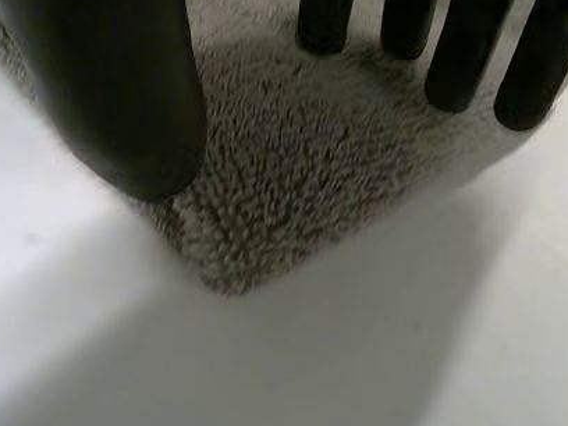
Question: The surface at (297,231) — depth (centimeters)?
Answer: ~15.7 centimeters.

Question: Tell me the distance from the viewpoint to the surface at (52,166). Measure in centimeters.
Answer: ~14.8 centimeters.

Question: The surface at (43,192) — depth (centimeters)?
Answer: ~14.3 centimeters.

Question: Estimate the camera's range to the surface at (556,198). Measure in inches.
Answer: ~8.1 inches.

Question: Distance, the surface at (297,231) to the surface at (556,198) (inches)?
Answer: ~4.5 inches.

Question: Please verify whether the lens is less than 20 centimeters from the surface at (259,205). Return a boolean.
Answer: True

